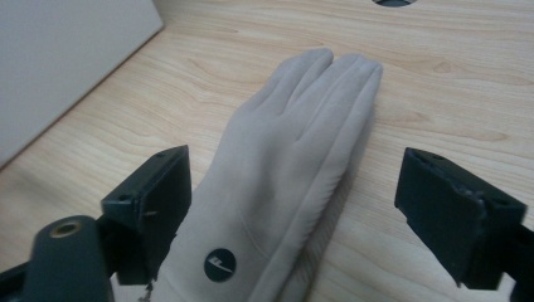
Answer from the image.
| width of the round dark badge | 1.6 cm |
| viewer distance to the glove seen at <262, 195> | 16.2 cm |
